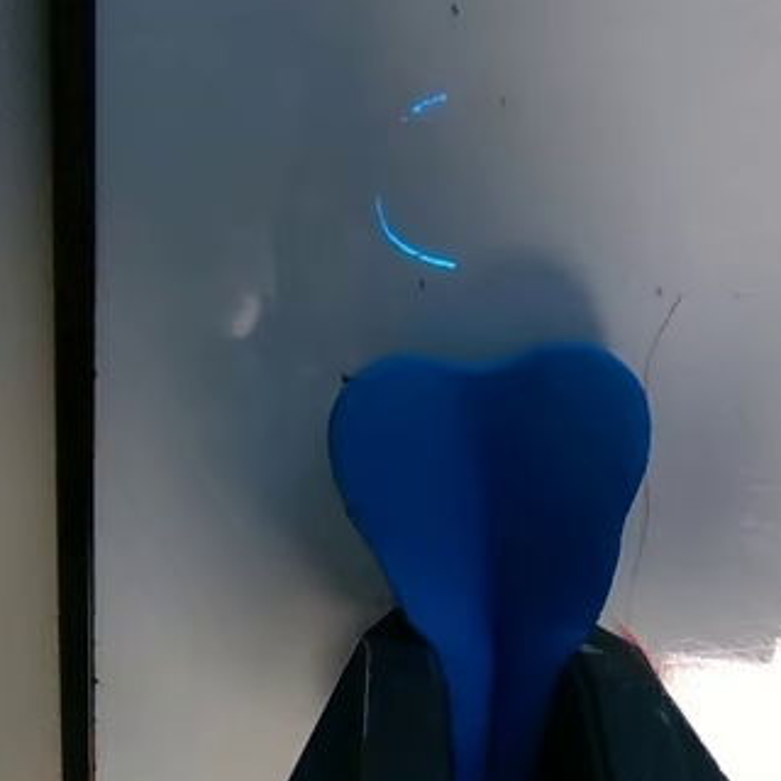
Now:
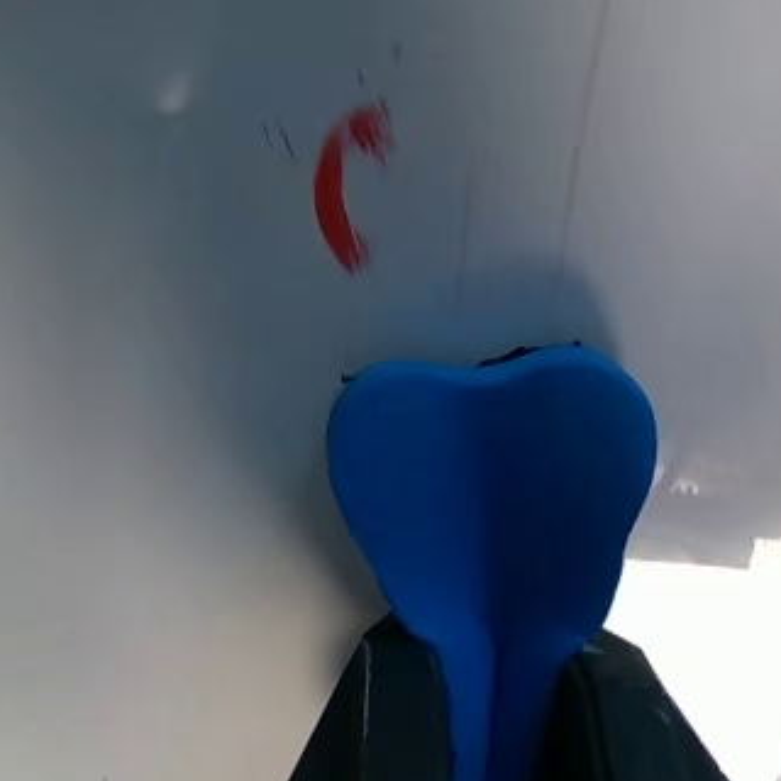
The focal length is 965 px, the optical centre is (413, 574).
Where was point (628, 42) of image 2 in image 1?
[675, 449]
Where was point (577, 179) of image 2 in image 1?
[636, 551]
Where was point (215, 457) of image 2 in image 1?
hidden
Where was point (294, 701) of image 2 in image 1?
out of view
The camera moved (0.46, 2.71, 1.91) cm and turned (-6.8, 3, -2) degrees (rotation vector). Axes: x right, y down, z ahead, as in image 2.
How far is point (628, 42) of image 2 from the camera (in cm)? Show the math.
Match in image 1: (675, 449)
Lens distortion: small
With the camera's turn undone = (675, 449) rotated by (6.8, -3, 2) degrees = (633, 341)
Shift in y = 341 - 42 = 299 px
Pixels from centre = 341 - 574 = -233 px
Depth = (focal length · move down - pixels from centre · move ahead) / shift = (965 · 2.71 - (-233) · 1.91) / 299 = (2615.15 - (-445.03)) / 299 = 3060.18 / 299 = 10.2 cm
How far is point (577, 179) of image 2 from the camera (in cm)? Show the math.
Match in image 1: (636, 551)
Lens distortion: small
With the camera's turn undone = (636, 551) rotated by (6.8, -3, 2) degrees = (588, 443)
Shift in y = 443 - 179 = 264 px
Pixels from centre = 443 - 574 = -131 px
Depth = (focal length · move down - pixels from centre · move ahead) / shift = (965 · 2.71 - (-131) · 1.91) / 264 = (2615.15 - (-250.21)) / 264 = 2865.36 / 264 = 10.9 cm
